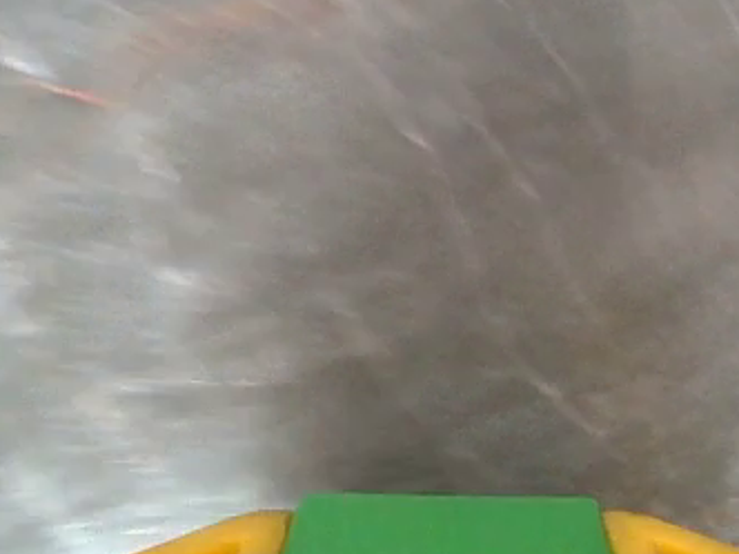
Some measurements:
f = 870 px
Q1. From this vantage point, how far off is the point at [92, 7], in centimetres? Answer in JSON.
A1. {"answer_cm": 10.5}

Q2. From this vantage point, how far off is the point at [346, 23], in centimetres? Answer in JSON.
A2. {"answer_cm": 10.1}

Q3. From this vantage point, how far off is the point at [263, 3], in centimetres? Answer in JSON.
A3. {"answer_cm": 10.2}

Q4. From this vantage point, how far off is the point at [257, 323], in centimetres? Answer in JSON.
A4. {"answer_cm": 11.0}

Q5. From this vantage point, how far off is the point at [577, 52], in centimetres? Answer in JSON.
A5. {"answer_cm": 9.7}

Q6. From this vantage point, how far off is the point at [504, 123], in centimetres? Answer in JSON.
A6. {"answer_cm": 10.0}

